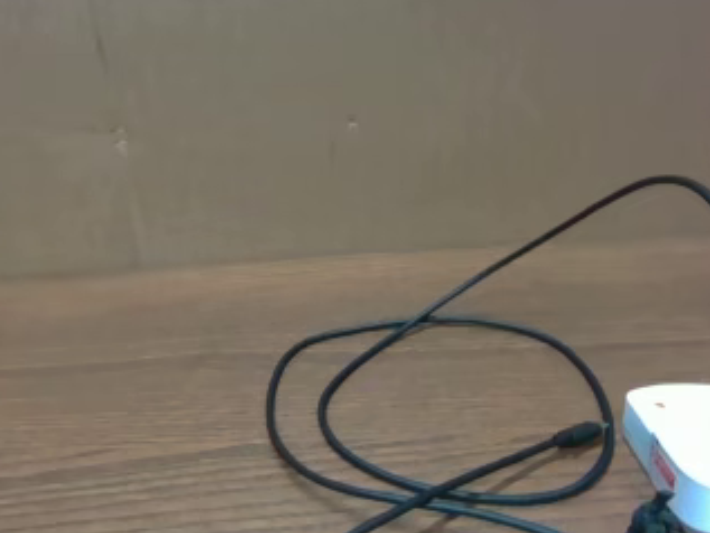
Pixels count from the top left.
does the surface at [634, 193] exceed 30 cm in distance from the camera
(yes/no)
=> Yes
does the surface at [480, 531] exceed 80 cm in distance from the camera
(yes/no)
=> No
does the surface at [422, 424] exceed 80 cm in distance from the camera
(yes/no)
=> No
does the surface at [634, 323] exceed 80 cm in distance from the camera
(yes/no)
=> No
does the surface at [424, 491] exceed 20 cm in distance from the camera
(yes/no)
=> Yes
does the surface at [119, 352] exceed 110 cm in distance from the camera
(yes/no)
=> No
